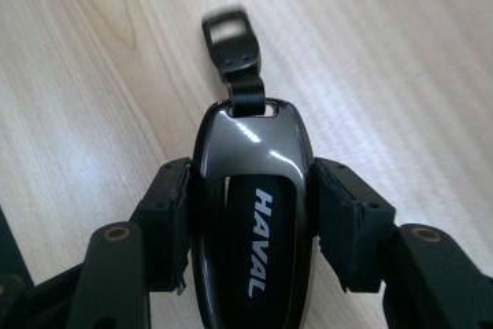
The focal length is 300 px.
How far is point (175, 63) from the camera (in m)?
0.14
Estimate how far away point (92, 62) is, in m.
0.15
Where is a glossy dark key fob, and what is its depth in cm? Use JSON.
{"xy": [252, 229], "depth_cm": 8.7}
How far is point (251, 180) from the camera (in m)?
0.09
